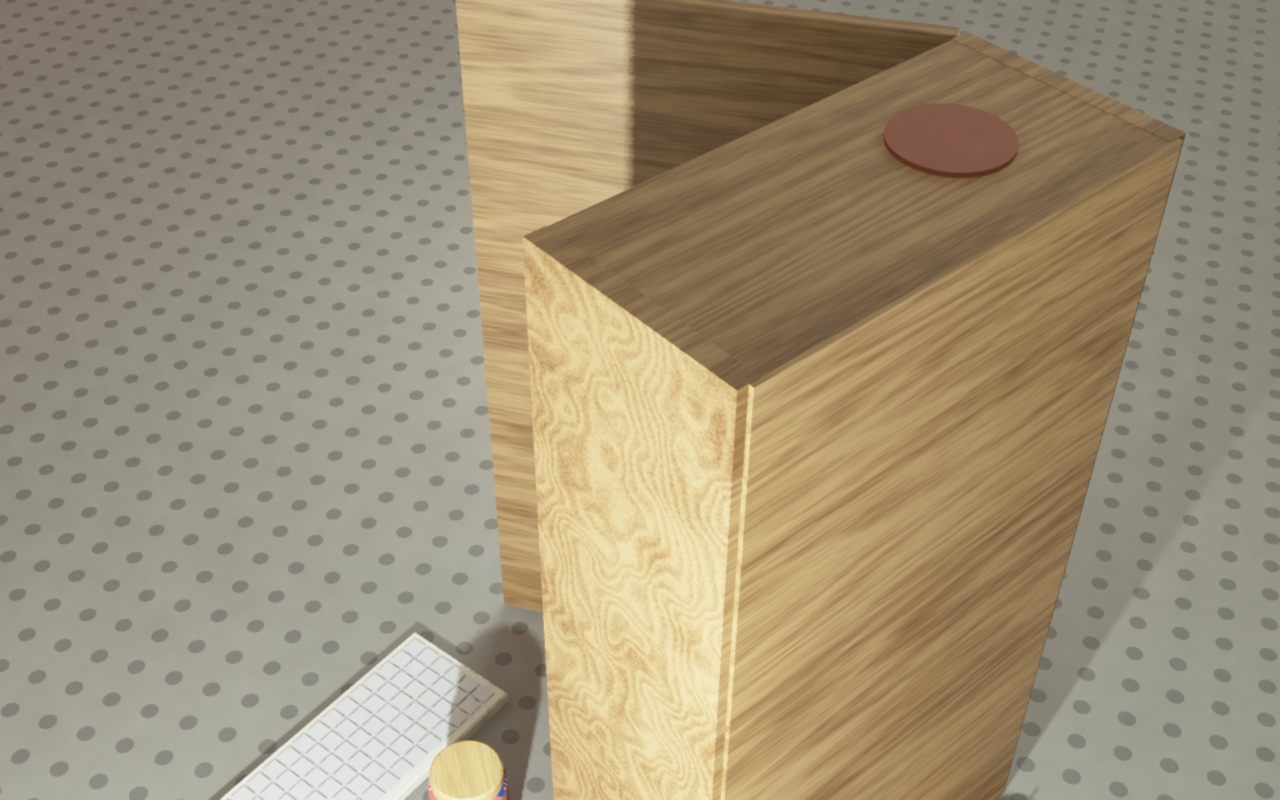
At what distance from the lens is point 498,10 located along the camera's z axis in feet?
3.79

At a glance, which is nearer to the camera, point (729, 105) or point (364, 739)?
point (729, 105)

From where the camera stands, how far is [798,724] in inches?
40.75

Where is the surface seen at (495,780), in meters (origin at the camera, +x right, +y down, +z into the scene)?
(-0.126, 0.331, 1.311)

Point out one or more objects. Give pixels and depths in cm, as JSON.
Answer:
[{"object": "coaster", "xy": [950, 140], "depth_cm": 95.9}]

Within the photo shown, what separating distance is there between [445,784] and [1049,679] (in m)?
0.64

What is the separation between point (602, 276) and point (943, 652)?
1.535ft

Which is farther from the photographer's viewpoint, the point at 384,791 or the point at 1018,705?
the point at 384,791

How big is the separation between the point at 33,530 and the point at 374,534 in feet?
1.26

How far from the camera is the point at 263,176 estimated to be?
225.6 centimetres

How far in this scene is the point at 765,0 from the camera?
270.7 cm

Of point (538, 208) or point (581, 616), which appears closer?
point (581, 616)

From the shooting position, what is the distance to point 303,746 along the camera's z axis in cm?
145.4

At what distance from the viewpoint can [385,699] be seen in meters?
1.50

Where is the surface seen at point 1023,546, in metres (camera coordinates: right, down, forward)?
(0.291, 0.111, 1.145)

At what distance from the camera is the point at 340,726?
1.47 metres

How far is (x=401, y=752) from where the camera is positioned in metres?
1.45

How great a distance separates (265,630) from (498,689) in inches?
10.53
